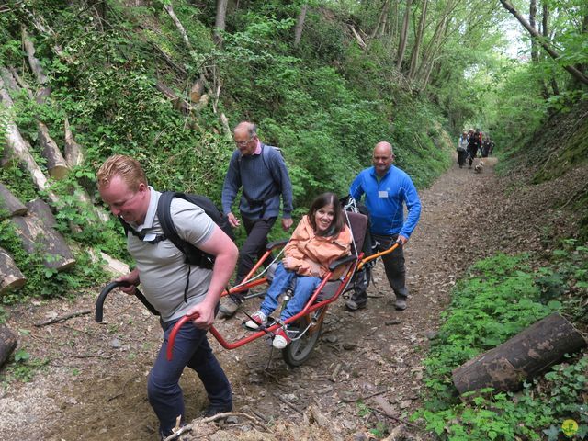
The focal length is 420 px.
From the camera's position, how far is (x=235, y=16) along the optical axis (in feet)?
41.2

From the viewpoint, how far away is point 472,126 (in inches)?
1848

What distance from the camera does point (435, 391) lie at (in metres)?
3.71

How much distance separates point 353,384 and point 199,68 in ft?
23.9

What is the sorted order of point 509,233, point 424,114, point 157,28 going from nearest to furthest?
point 509,233 < point 157,28 < point 424,114

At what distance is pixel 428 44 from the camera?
27.9 m

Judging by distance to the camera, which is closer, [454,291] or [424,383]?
[424,383]

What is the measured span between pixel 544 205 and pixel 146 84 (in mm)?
7844

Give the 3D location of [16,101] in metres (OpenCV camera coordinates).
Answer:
(-4.00, -1.72, 6.01)

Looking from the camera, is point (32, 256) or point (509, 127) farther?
point (509, 127)

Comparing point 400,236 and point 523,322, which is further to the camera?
point 400,236

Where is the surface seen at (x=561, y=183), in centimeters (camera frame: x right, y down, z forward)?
(584, -81, 906)

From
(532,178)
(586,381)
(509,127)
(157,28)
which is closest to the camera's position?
(586,381)

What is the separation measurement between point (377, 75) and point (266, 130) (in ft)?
38.2

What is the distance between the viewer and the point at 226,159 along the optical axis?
23.7 ft

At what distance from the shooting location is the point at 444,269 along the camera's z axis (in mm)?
7348

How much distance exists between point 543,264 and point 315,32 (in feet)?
44.4

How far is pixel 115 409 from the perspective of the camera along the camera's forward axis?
3555 millimetres

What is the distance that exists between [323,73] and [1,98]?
9.16 meters

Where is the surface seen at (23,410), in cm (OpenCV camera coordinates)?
(-226, 158, 347)

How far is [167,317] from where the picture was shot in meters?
2.88

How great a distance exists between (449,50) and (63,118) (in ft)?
98.1

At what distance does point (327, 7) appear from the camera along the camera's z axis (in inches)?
818
